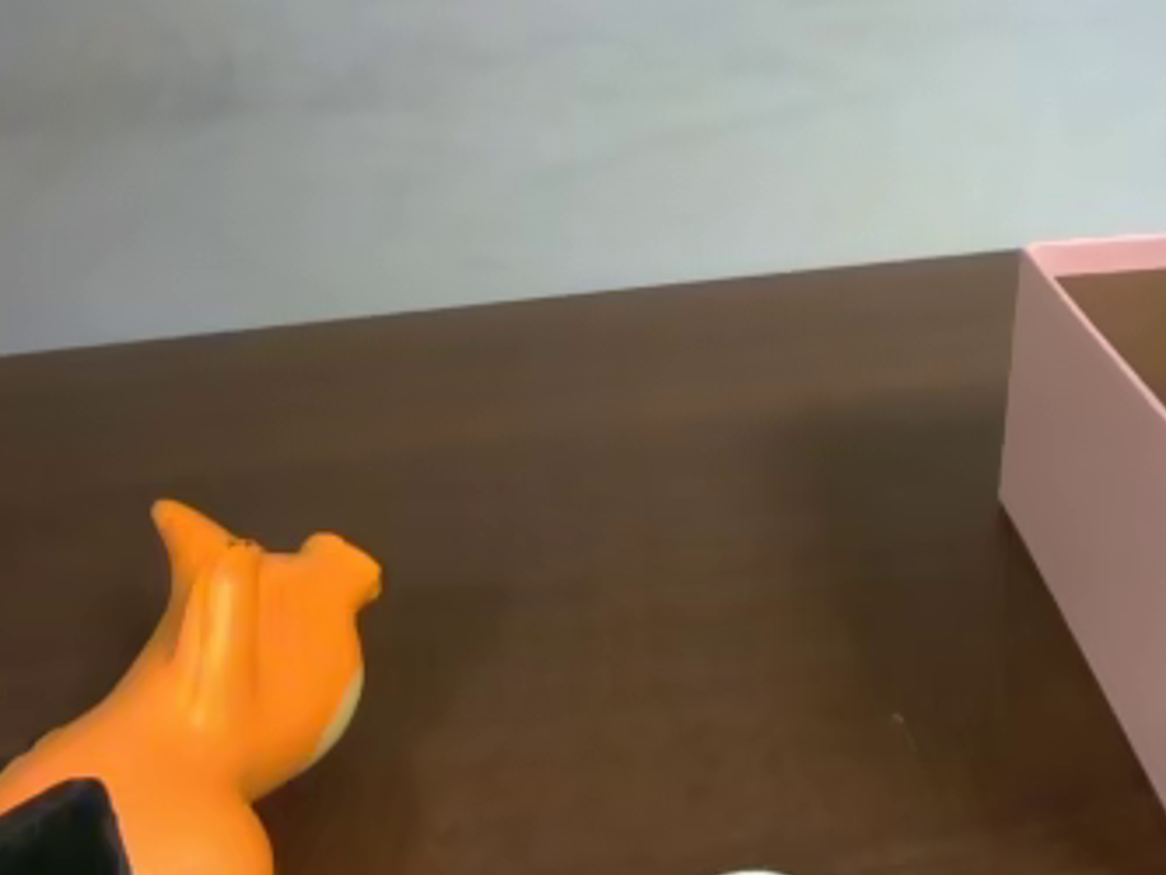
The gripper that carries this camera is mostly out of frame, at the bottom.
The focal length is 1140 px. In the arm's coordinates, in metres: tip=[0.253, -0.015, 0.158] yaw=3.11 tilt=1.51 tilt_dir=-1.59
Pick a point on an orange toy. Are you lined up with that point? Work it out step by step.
Orange toy: at (225, 712)
Spot straight below the gripper: below the image
Offset right in the image: about -0.119 m
Offset up in the image: about 0.140 m
Image right, in the arm's axes = (cos(yaw), sin(yaw)) = (cos(3.11), sin(3.11)) = (-1.000, 0.032)
Image up, in the arm's axes = (-sin(yaw), cos(yaw)) = (-0.032, -1.000)
Move = offset right * image right + offset up * image up = -0.119 * (-1.000, 0.032) + 0.140 * (-0.032, -1.000) = (0.115, -0.144) m
Goal = tip + move = (0.253, -0.015) + (0.115, -0.144) = (0.368, -0.159) m
Distance to move = sqrt(0.115^2 + (-0.144)^2) = 0.184 m
Lined up (within 0.02 m)? 0.184 >= 0.02, so no
